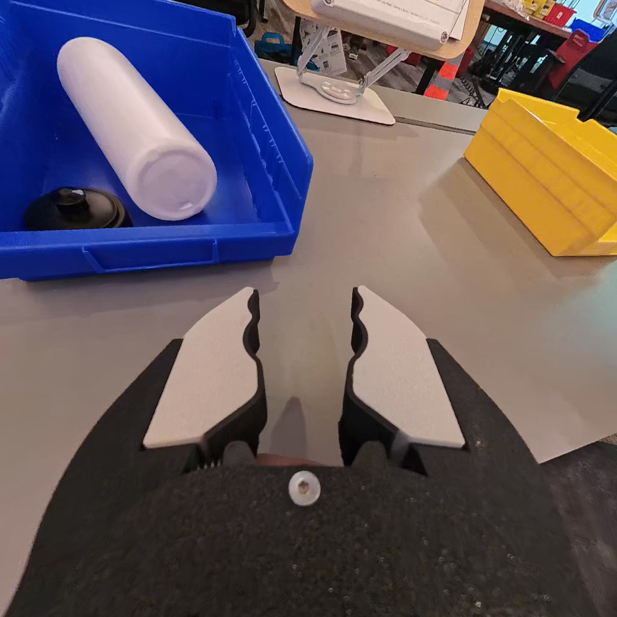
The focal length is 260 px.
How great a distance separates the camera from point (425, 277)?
29.2 centimetres

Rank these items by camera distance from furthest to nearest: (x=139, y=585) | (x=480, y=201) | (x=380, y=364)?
(x=480, y=201) → (x=380, y=364) → (x=139, y=585)

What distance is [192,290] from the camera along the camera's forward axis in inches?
8.44

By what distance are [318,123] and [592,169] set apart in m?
0.383

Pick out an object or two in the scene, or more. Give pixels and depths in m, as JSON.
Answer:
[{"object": "grey desk", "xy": [384, 233], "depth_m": 0.316}, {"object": "white stand", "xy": [337, 96], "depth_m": 0.488}, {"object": "blue bin", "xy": [150, 247], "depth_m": 0.173}, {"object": "black lid", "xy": [75, 208], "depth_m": 0.194}]

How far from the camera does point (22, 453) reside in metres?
0.139

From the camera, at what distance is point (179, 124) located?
0.715ft

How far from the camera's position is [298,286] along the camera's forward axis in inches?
9.54

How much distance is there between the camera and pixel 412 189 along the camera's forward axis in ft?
1.288

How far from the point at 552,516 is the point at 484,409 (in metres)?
0.023

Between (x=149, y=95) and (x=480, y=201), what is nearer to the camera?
(x=149, y=95)

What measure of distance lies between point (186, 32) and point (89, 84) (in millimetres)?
151

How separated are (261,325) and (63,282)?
0.487 feet

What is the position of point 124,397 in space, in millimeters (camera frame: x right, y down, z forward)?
(-50, 24, 71)

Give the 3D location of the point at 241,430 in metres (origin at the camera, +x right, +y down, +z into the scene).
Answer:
(-0.018, 0.032, 0.069)

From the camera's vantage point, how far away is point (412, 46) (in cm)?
39.6

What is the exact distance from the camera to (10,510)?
0.127 metres

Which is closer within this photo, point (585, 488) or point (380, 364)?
point (380, 364)
